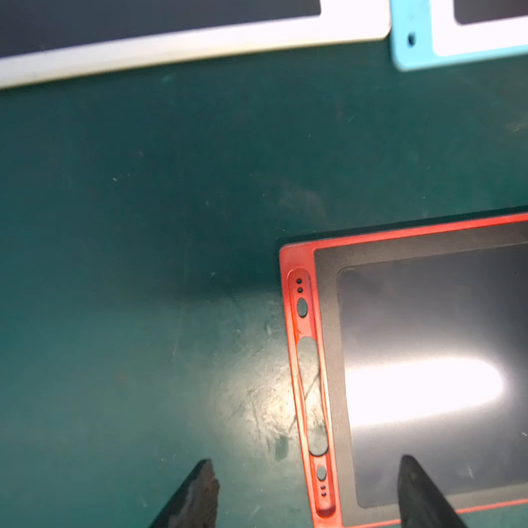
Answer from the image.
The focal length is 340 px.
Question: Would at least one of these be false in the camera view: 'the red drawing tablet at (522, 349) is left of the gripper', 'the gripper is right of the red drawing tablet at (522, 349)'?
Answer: yes

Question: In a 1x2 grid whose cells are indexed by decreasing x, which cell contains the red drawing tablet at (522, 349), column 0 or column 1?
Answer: column 0

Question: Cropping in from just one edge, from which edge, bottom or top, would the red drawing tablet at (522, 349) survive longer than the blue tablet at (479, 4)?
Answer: top

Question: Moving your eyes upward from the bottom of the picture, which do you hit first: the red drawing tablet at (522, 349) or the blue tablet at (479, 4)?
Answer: the red drawing tablet

